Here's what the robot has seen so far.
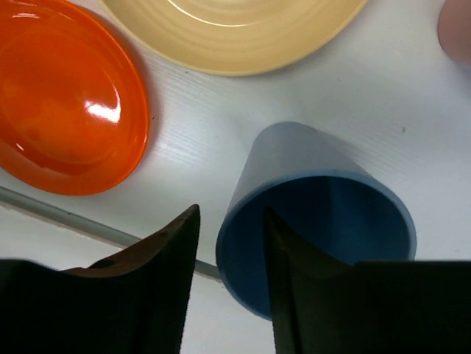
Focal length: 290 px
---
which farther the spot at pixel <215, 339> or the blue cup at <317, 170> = the spot at pixel <215, 339>
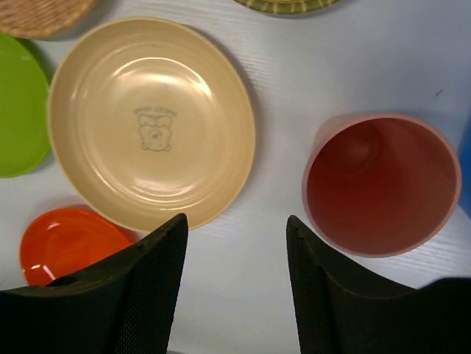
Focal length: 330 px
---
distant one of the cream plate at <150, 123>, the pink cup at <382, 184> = the cream plate
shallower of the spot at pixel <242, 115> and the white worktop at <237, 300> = the spot at pixel <242, 115>
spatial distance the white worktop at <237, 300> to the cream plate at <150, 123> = 0.213 metres
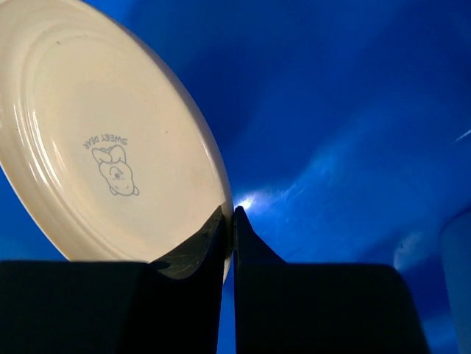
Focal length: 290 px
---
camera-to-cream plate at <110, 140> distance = 0.175 metres
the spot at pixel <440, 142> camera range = 0.186 metres
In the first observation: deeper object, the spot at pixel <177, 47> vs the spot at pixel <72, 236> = the spot at pixel <72, 236>
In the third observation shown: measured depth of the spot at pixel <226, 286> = 0.043 metres
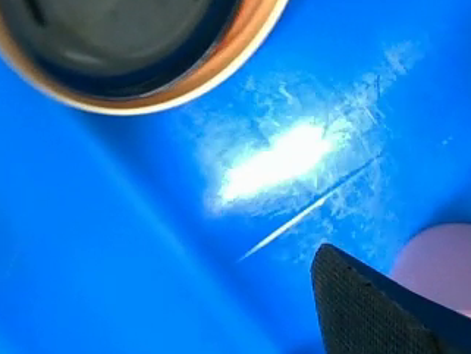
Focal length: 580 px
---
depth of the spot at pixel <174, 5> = 0.292 metres
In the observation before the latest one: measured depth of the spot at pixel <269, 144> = 0.233 metres
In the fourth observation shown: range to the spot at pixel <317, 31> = 0.302 metres
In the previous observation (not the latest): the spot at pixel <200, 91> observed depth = 0.239 metres
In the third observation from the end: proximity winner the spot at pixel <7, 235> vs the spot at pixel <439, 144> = the spot at pixel <439, 144>
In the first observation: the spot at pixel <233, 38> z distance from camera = 0.200 metres
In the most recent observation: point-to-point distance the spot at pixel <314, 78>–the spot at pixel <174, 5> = 0.082 metres
